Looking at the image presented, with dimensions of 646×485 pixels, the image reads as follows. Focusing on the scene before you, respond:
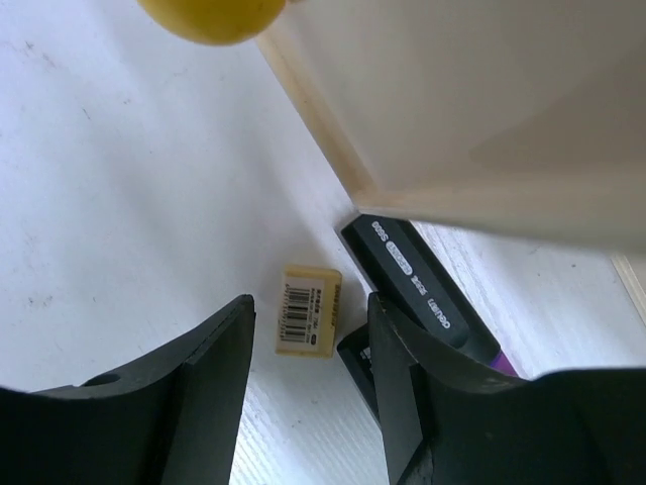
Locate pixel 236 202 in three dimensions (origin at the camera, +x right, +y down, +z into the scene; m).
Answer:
(-0.034, -0.017, 0.154)

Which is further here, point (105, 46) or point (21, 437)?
point (105, 46)

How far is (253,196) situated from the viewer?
0.155m

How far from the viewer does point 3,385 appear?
158 millimetres

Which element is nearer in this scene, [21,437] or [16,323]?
[21,437]

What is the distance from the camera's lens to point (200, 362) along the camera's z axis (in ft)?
0.276

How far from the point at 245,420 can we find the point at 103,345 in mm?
64

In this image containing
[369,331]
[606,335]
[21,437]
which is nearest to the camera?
[21,437]

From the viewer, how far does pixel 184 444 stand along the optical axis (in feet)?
0.242

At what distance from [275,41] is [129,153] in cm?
6.9

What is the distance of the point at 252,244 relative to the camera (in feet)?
0.511

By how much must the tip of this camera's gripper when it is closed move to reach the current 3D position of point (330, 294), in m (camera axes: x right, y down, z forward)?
(0.007, -0.001, 0.002)

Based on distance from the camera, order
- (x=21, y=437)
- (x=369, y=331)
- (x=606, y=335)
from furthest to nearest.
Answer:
(x=606, y=335)
(x=369, y=331)
(x=21, y=437)

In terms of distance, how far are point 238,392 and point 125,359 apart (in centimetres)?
6.5

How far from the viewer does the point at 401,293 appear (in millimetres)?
148

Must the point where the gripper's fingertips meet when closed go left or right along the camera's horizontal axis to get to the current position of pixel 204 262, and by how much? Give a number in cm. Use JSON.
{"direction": "left", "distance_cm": 4.2}

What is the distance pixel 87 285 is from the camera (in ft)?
0.503

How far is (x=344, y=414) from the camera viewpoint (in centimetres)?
16.3

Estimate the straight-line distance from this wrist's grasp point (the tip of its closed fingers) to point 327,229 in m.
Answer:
0.027

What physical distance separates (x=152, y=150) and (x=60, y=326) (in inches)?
3.06

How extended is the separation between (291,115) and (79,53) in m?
0.082

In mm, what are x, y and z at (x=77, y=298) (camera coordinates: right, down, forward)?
(-96, 21, 153)

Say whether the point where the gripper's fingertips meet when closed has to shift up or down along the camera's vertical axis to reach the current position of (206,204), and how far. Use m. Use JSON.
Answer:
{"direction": "up", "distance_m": 0.035}

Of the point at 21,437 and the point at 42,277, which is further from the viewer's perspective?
the point at 42,277

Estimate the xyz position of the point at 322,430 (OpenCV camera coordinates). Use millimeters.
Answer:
(-1, 76, 163)

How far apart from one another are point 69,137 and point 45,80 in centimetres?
2.2

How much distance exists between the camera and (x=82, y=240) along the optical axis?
0.152 metres
